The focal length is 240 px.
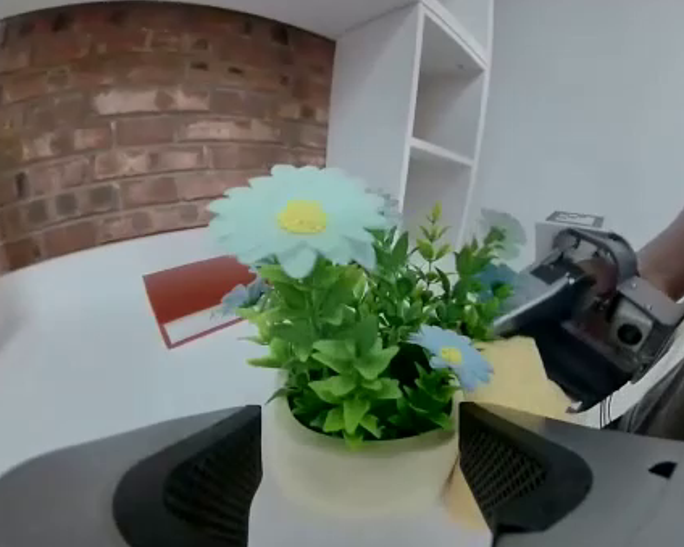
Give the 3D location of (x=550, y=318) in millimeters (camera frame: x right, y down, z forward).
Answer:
(145, 30, 133)

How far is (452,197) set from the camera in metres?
0.595

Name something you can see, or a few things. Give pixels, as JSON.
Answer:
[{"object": "flower pot", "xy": [362, 467]}]

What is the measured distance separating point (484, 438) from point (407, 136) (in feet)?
1.403

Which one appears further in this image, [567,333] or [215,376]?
[215,376]

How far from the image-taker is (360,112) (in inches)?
17.31

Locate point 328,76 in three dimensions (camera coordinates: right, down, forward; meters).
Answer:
(-0.045, -0.515, 0.547)

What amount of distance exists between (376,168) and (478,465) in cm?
46.2

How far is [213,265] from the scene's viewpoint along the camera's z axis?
1.280ft

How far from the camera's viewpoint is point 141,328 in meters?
0.275

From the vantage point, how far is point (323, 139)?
0.612m

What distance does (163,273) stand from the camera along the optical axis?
35.0 cm

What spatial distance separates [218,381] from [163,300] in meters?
0.142

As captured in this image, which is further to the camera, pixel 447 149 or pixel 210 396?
pixel 447 149

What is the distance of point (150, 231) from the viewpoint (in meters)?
0.440

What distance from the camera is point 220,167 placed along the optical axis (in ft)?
1.601

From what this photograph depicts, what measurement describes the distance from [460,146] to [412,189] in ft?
0.624

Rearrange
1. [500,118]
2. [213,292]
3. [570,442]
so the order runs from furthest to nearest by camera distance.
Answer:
1. [500,118]
2. [213,292]
3. [570,442]
